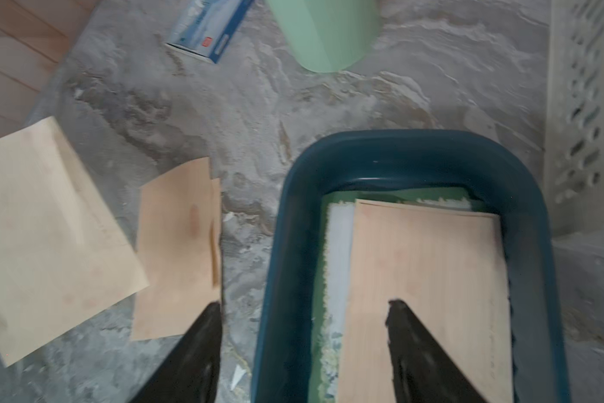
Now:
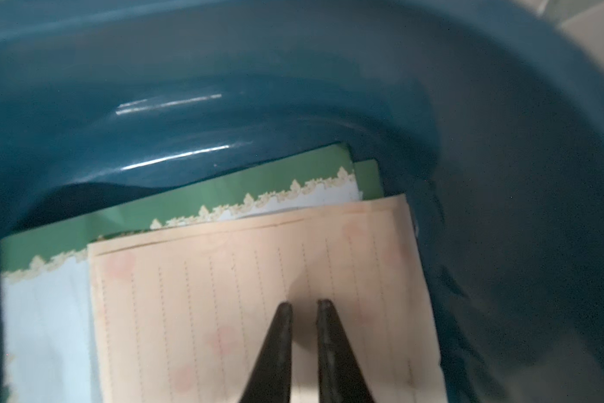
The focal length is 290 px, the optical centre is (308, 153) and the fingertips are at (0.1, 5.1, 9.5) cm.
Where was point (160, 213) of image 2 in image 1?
[383, 197]
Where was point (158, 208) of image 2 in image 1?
[383, 195]
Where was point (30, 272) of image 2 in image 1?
[339, 204]
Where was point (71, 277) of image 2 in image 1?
[349, 209]
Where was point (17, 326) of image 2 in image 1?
[332, 220]
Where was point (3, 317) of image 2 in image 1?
[328, 217]
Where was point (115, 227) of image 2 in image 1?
[366, 196]
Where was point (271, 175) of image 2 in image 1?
[431, 192]
